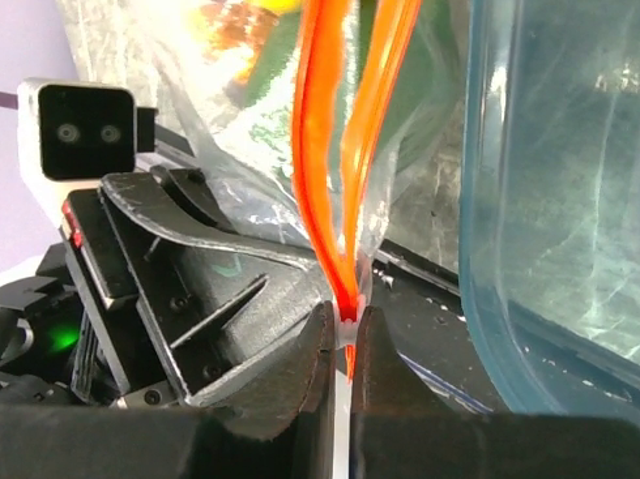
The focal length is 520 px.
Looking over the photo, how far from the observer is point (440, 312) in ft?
1.022

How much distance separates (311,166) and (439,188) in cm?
15.1

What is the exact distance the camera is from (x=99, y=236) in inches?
8.15

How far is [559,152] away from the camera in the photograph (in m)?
0.215

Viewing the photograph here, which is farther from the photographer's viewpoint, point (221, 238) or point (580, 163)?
point (580, 163)

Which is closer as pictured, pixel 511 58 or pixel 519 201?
pixel 511 58

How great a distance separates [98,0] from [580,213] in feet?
1.542

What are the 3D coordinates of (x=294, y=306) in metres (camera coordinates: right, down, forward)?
(-0.008, 0.021, 0.166)

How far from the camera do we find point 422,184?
283 mm

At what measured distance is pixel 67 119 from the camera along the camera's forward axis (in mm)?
233

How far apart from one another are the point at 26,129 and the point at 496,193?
216 mm

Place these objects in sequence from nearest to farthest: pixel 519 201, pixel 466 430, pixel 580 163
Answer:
pixel 466 430, pixel 580 163, pixel 519 201

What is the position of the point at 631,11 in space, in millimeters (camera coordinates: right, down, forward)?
(111, -82, 174)

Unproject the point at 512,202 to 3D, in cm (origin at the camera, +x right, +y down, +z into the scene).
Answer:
(9.4, -1.8, 24.3)

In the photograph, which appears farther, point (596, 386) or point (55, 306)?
point (55, 306)

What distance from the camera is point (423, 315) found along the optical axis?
0.324 m

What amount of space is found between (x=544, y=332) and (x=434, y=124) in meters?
0.122

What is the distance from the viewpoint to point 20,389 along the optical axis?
24.8 cm

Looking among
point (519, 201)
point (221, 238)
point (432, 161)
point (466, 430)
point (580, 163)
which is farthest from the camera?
point (432, 161)

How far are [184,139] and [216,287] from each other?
313 millimetres

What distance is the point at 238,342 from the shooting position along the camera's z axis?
0.618 feet

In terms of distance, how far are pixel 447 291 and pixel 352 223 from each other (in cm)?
17.8

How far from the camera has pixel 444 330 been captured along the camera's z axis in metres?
0.314
